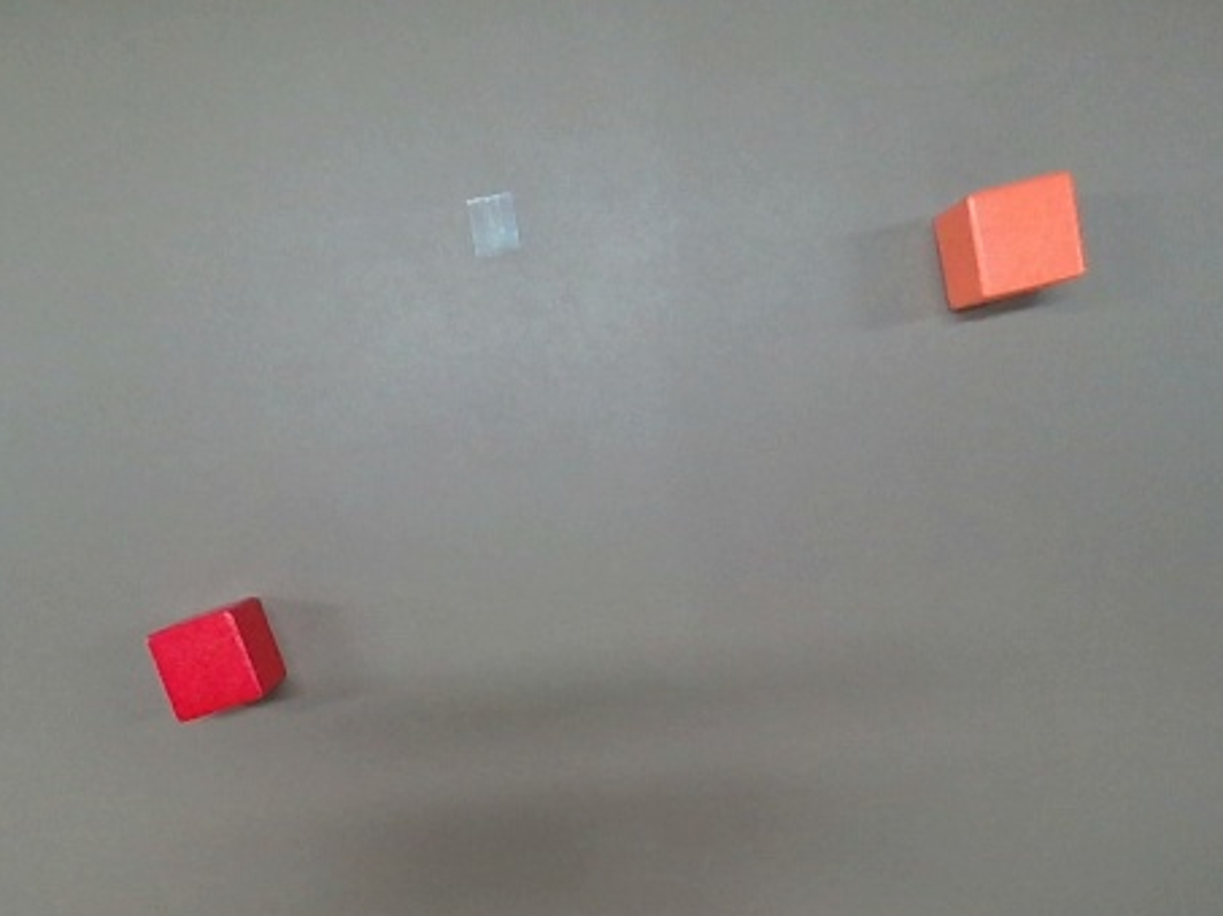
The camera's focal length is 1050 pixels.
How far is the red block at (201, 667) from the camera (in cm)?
53.8
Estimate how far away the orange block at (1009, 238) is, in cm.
49.6
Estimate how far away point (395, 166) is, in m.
0.547
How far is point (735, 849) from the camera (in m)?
0.595
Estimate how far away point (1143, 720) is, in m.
0.574
